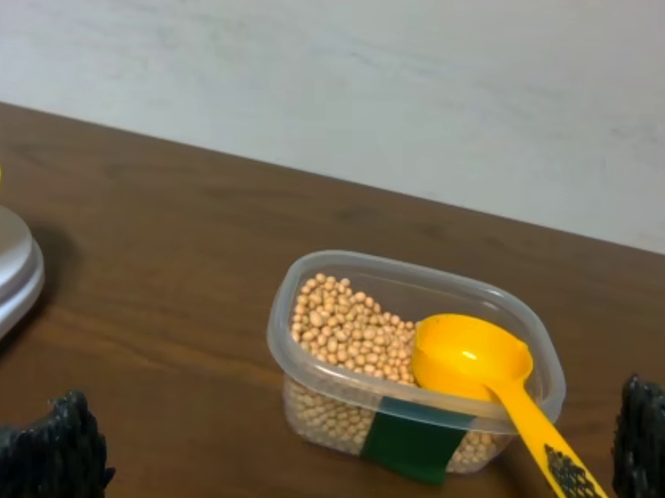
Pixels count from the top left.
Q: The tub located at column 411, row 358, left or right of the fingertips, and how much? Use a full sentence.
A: The off-center distance of the tub located at column 411, row 358 from the gripper centerline is 36 mm to the right.
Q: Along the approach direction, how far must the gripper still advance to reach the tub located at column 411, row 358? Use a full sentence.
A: The remaining forward travel before the fingers are even with the tub located at column 411, row 358 is 177 mm.
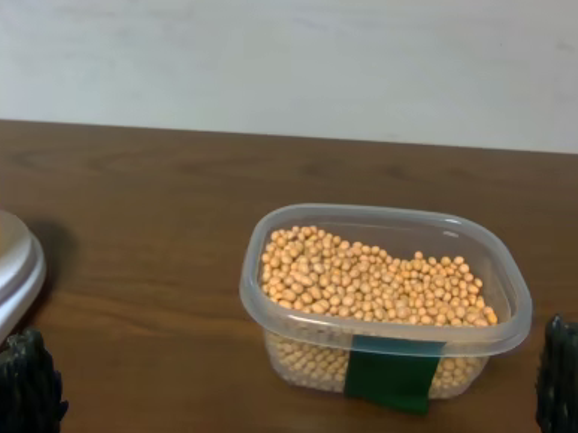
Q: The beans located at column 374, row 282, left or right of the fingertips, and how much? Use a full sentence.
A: The off-center distance of the beans located at column 374, row 282 from the gripper centerline is 53 mm to the right.
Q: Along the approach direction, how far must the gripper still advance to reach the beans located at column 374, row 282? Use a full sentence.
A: The remaining forward travel before the fingers are even with the beans located at column 374, row 282 is 181 mm.
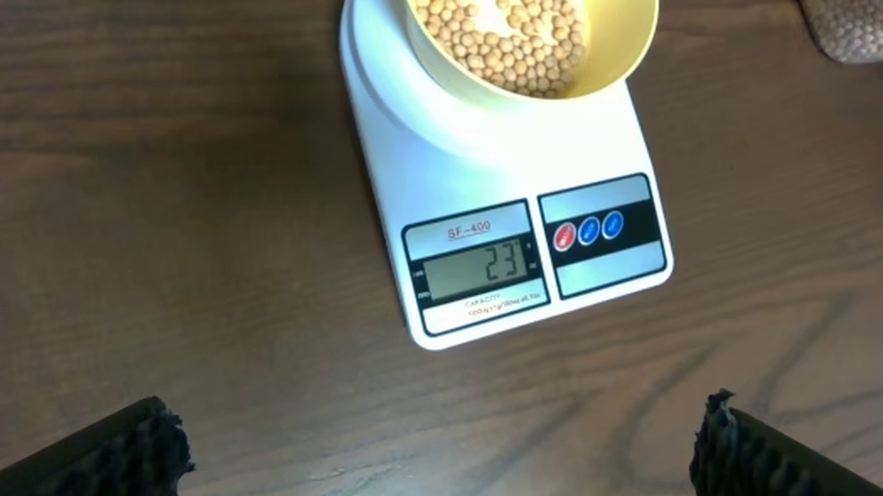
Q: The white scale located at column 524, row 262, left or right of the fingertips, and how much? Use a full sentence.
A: The off-center distance of the white scale located at column 524, row 262 from the gripper centerline is 41 mm to the right.
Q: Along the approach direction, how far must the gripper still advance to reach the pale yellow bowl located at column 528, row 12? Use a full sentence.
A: The remaining forward travel before the fingers are even with the pale yellow bowl located at column 528, row 12 is 227 mm.
